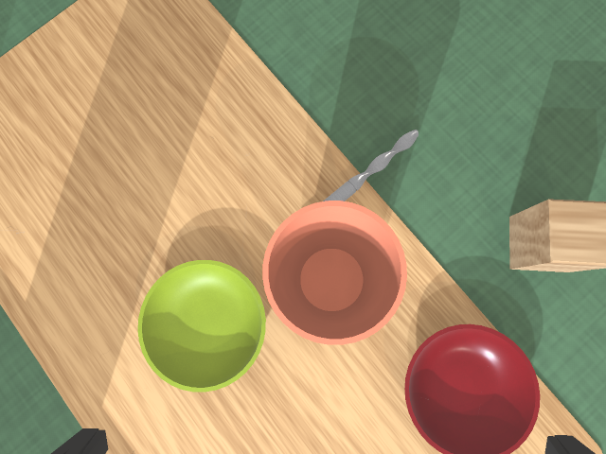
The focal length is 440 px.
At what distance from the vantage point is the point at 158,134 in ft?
1.19

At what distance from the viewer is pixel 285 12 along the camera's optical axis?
1.240ft

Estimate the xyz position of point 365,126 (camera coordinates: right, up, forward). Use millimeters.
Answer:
(50, 81, 358)

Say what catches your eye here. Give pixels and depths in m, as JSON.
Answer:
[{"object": "block", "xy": [559, 236], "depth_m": 0.274}, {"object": "cup", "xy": [334, 272], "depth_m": 0.334}, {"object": "bowl", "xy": [202, 325], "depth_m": 0.333}]

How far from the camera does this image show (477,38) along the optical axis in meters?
0.37

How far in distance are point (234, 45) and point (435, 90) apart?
17.1cm

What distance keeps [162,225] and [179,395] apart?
0.426ft

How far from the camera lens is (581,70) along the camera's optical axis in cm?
35.7

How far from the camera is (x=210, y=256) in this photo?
34.5cm

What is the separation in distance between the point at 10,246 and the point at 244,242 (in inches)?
7.42

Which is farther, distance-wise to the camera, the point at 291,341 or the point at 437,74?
the point at 437,74

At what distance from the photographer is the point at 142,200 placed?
0.35 m

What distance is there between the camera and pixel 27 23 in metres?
0.39

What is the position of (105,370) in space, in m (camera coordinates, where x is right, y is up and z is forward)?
(-0.149, -0.108, 0.335)

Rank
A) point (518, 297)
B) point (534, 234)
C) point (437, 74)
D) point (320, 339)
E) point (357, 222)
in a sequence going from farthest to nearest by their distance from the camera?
point (437, 74), point (518, 297), point (534, 234), point (357, 222), point (320, 339)

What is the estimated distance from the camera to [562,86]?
0.35 meters

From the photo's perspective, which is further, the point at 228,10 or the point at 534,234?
the point at 228,10

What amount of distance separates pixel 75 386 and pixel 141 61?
0.27 metres
